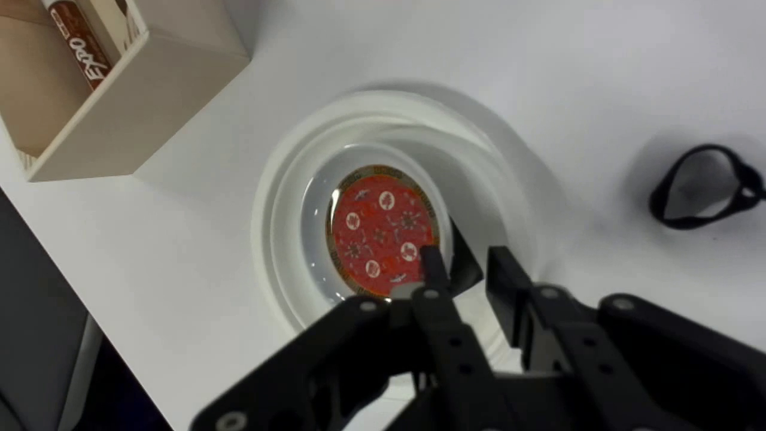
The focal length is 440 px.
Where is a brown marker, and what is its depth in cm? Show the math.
Position in the image: (88, 61)
Opposite edges: (68, 45), (93, 31)
Apparent size = √((93 − 68)² + (45 − 31)²) = 29 px
True size ≈ 1.7 cm
Depth = focal length × true size / apparent size = 440 × 1.7 / 29 = 25.8 cm
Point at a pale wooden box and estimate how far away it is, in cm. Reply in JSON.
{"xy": [86, 133], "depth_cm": 23.0}
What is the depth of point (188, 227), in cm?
28.3
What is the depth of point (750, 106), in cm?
15.1
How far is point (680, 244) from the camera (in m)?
0.166
